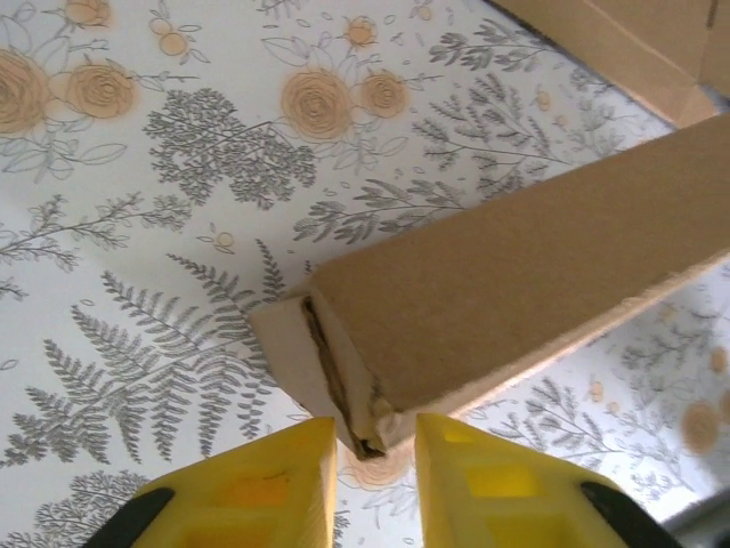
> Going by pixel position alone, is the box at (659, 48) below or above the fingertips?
Above.
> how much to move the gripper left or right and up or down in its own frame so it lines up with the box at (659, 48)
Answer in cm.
Right: 21.7 cm, then up: 8.0 cm.
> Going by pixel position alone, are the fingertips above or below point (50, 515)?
Above.
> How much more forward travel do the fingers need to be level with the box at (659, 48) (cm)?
30.5 cm.
